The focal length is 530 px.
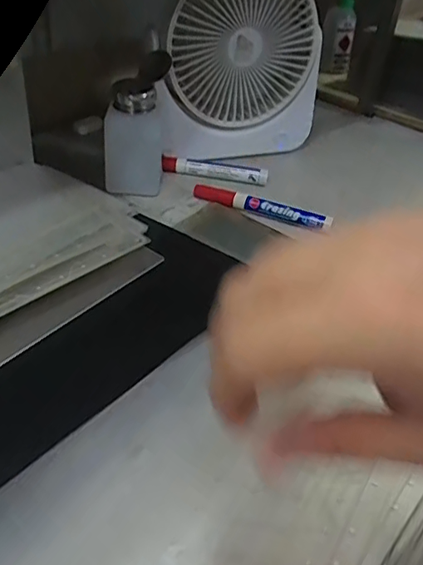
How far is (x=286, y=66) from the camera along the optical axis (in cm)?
57.6

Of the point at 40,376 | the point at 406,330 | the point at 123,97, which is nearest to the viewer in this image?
the point at 406,330

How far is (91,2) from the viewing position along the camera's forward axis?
0.62 meters

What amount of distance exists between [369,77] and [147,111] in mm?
425

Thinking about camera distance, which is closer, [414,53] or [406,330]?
[406,330]

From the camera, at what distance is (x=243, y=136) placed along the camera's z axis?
0.60 meters

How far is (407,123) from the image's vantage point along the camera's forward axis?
0.76 m

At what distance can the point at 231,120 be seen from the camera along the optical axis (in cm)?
58.9

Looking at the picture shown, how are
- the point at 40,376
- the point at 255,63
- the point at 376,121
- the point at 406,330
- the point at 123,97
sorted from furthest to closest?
the point at 376,121 > the point at 40,376 > the point at 255,63 > the point at 123,97 > the point at 406,330

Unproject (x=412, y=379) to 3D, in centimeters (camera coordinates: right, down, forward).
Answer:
(5.4, 2.6, 14.1)

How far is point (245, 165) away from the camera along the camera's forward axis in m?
0.58

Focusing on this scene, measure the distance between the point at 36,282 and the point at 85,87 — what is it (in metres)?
0.39

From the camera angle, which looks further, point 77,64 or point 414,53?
point 414,53

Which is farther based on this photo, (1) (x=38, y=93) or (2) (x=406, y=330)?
(1) (x=38, y=93)

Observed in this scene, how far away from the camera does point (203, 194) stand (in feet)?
1.77

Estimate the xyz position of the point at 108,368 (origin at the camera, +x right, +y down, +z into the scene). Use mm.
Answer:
(-122, 101, 634)

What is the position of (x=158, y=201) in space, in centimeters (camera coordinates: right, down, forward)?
(-5.3, -8.1, 53.1)

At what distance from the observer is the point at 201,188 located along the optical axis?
21.14 inches

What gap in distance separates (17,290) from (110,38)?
0.41m

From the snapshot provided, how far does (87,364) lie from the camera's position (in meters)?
0.63

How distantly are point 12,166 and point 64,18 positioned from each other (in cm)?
24.0

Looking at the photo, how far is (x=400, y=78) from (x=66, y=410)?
2.103ft

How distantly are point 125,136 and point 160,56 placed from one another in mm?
80
